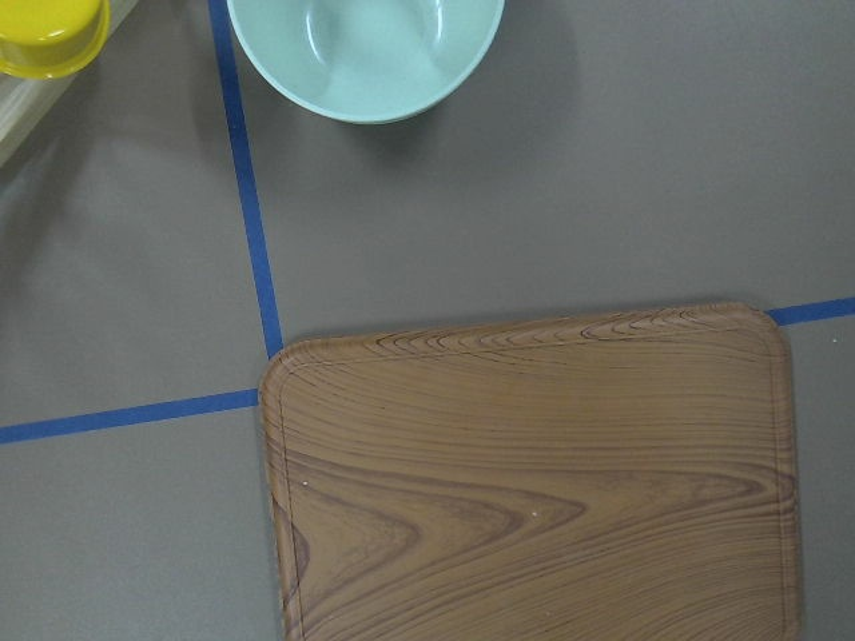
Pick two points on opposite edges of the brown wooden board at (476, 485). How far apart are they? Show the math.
Real size ≈ 29.7 cm
Edges: (272, 496), (794, 470)
Size in pixels = √((794 − 272)² + (496 − 470)²) = 523 px
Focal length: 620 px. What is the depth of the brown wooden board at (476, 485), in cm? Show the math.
Depth = focal length × real size / size in pixels = 620 × 29.7 / 523 = 35.2 cm
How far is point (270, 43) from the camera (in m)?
0.32
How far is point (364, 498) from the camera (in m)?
0.35
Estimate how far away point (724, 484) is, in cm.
34.9
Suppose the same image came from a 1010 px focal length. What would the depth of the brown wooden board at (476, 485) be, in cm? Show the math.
Depth = focal length × real size / size in pixels = 1010 × 29.7 / 523 = 57.4 cm
